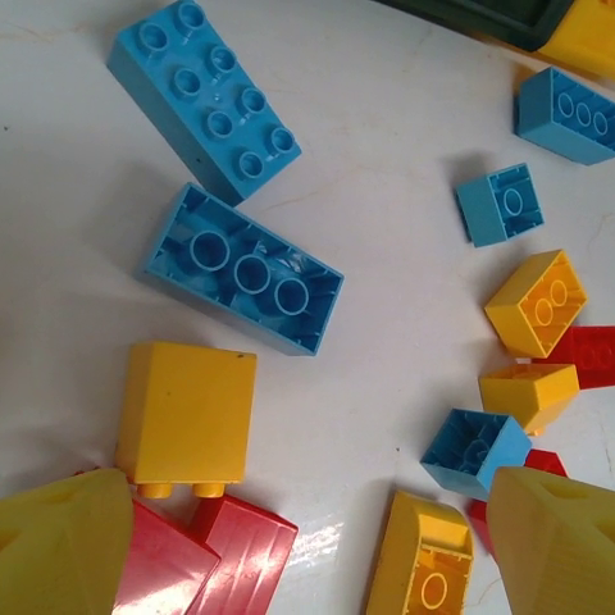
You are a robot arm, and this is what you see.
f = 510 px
[request] After a horizontal flip of the picture, which one should I tell a viewer is the leftmost, the yellow brick located at (x=185, y=417) or the yellow lego located at (x=434, y=577)?
[reply] the yellow lego
[request] To bring the yellow lego located at (x=434, y=577) horizontally closer to the yellow brick located at (x=185, y=417), is moving it rightward in the image the wrong way?
[reply] yes
